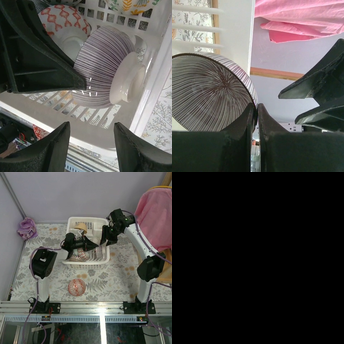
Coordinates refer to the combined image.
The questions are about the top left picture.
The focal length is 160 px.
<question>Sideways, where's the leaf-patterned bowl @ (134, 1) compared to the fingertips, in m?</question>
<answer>0.061 meters right</answer>
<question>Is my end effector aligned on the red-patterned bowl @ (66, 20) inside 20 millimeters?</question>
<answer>No</answer>
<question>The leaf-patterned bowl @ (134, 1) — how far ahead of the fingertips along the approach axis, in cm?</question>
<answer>16.7 centimeters</answer>
